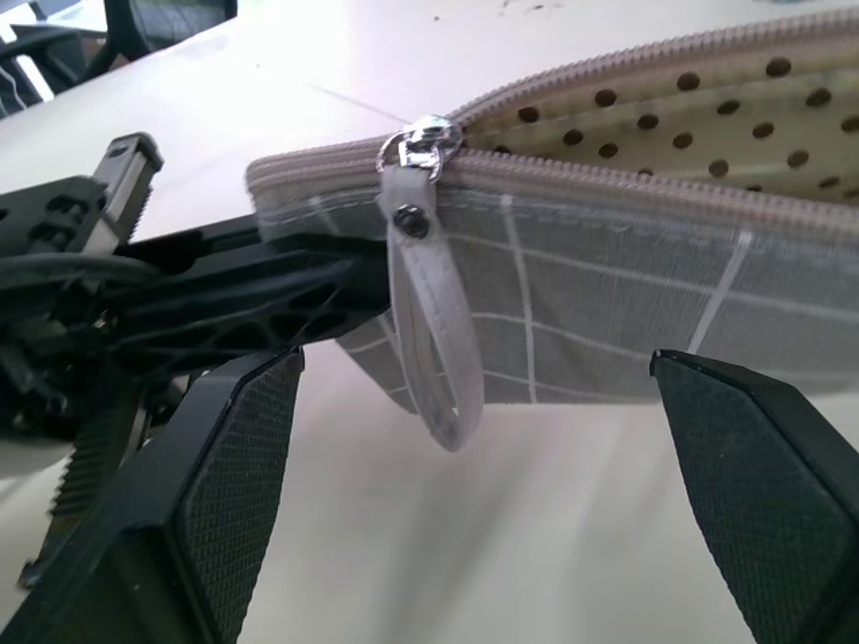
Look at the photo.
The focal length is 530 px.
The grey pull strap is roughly 1.6 cm across.
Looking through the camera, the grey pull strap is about 11.1 cm away.
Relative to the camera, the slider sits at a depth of 9.9 cm.
